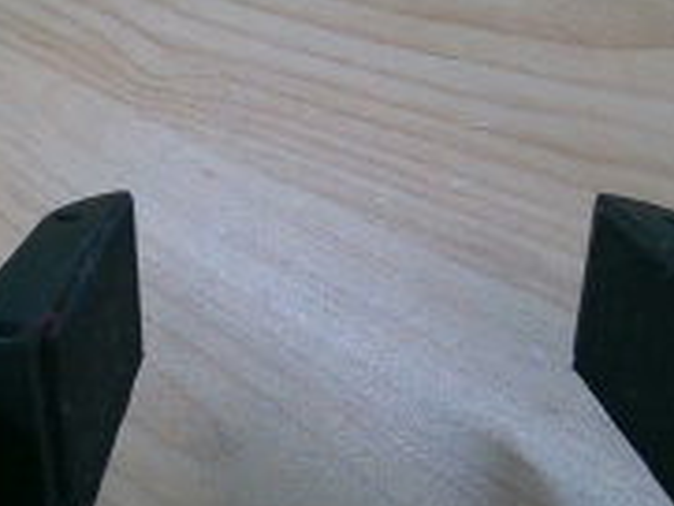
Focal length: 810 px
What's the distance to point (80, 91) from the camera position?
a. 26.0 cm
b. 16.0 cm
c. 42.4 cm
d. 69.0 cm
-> b
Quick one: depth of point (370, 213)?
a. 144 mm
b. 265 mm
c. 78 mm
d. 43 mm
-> a
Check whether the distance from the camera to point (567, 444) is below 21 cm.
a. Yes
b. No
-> a
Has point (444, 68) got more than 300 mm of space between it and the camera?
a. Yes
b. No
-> b
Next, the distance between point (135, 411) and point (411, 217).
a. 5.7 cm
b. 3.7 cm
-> a
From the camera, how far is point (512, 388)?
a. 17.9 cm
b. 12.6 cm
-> b
